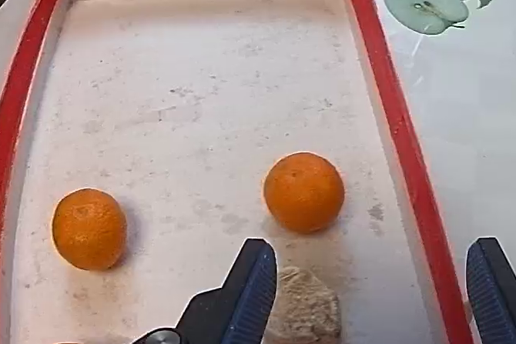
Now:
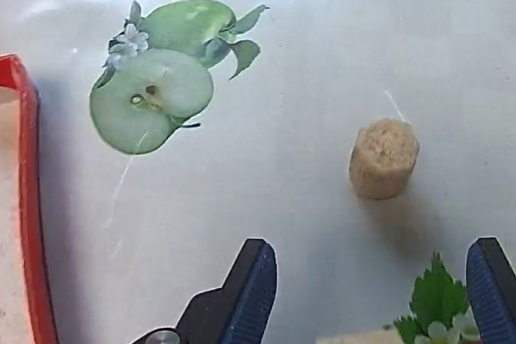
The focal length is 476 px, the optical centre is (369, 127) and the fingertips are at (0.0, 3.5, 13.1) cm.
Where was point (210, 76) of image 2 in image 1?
[465, 5]
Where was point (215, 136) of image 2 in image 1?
[474, 35]
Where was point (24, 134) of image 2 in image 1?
[365, 2]
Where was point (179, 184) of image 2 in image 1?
[456, 54]
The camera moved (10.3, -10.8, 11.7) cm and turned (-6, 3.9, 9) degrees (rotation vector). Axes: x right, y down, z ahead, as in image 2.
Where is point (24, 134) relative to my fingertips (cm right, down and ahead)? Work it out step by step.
Same point in image 1: (365, 2)
Lens distortion: too large to triangulate
Estimated depth ≈ 15.1 cm
Right of the camera ≈ -13.6 cm
Down from the camera ≈ 0.2 cm
Offset = (right, down, depth) - fingertips = (-13.6, 0.2, 15.1) - (0.0, 3.5, 13.1) = (-13.6, -3.3, 2.0) cm
Between the fingers? no
